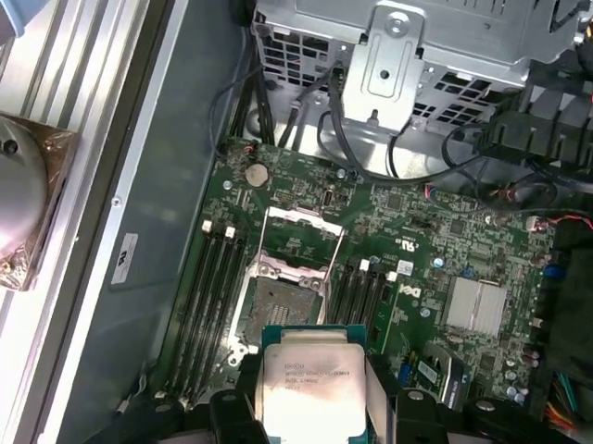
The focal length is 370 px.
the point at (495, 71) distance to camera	24.8 centimeters
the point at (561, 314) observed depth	28.8 centimeters
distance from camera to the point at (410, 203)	32.2 centimeters
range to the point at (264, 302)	31.5 centimeters
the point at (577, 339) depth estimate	26.5 centimeters
